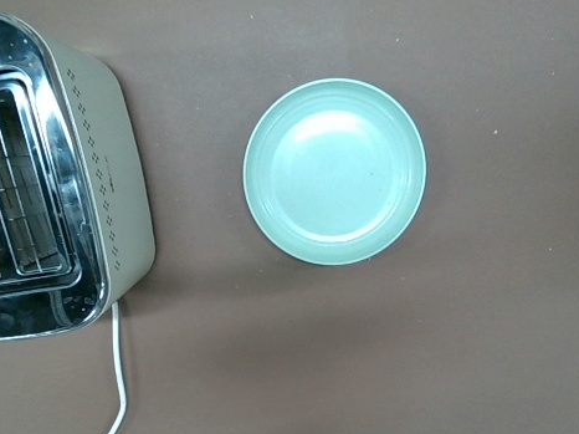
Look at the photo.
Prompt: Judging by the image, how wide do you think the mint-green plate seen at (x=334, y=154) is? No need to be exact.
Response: 0.20m

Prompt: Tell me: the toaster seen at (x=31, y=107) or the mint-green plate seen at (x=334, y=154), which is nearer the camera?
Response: The toaster

